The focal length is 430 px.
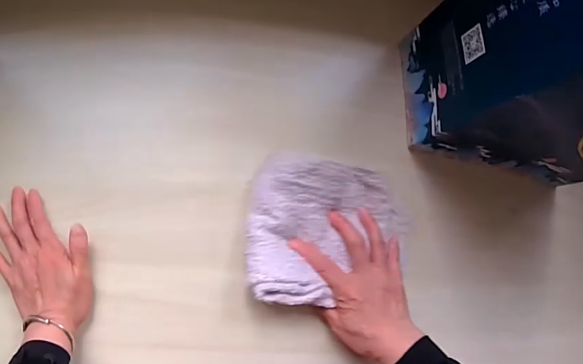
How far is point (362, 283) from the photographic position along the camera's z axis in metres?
0.43

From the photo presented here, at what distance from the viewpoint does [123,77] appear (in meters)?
0.47

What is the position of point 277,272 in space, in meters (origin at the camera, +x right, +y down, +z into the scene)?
(-0.014, 0.087, 0.409)

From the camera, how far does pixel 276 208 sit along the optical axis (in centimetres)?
44.2

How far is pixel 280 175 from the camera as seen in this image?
0.44 meters

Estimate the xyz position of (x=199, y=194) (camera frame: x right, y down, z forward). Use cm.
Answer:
(-9.9, 1.3, 45.4)

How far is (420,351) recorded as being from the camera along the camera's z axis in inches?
15.57

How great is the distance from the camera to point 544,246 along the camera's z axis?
0.59 m

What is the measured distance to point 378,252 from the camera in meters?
0.46

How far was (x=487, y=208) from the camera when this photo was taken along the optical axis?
547 mm

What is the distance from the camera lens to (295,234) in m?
0.45

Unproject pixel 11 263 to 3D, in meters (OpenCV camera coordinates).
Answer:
(-0.288, 0.073, 0.368)
